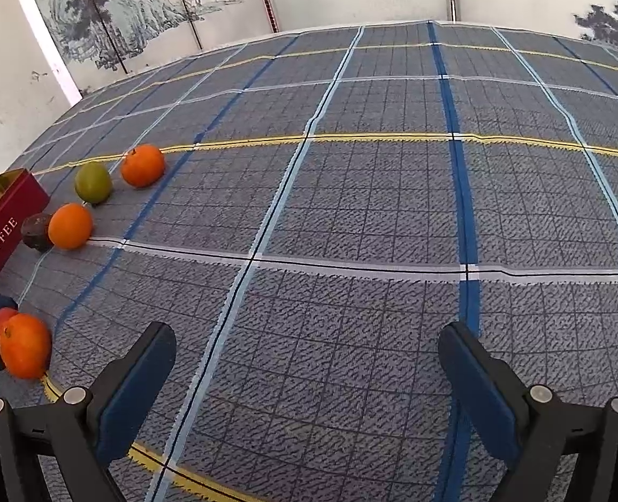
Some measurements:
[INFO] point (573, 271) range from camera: 118 mm
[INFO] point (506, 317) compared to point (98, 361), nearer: point (506, 317)
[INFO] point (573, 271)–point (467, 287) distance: 57 mm
